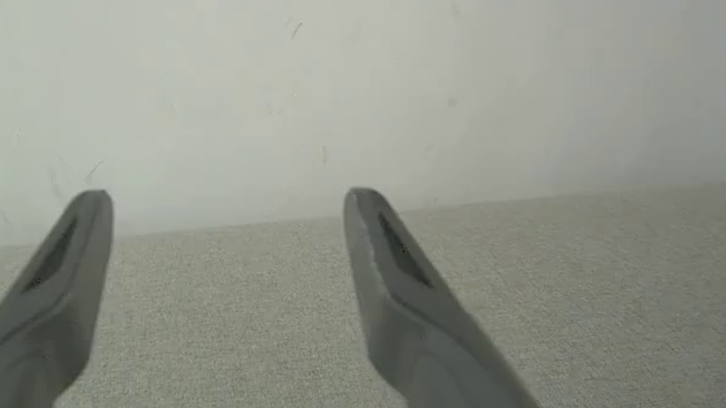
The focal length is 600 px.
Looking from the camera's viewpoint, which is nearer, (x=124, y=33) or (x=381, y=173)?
(x=124, y=33)

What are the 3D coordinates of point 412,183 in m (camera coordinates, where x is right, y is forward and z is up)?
(0.049, 0.649, 0.022)

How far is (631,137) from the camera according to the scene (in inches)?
27.19

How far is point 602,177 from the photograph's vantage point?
709mm

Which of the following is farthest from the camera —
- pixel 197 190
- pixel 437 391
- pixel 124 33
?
pixel 197 190

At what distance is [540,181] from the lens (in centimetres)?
69.1

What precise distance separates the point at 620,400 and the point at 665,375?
0.03 metres

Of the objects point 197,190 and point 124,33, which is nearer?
point 124,33

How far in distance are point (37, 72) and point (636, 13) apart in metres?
0.56

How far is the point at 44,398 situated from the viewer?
71mm

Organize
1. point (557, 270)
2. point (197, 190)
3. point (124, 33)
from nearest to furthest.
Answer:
point (557, 270), point (124, 33), point (197, 190)

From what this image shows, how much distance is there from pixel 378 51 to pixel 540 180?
0.24m

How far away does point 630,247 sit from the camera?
16.82 inches

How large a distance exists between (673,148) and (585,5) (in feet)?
0.71

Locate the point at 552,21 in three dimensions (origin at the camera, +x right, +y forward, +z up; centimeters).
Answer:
(17.7, 58.8, 17.3)

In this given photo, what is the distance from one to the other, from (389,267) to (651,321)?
31.7cm

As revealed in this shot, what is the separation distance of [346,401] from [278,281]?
0.341ft

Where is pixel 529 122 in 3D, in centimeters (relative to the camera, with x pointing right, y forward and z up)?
(16.6, 64.4, 8.5)

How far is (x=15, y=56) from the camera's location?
1.533 ft

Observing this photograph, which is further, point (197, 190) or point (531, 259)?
point (197, 190)

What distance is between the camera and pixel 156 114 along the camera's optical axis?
531 mm

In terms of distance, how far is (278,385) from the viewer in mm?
315

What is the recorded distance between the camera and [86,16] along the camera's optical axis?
0.46 m
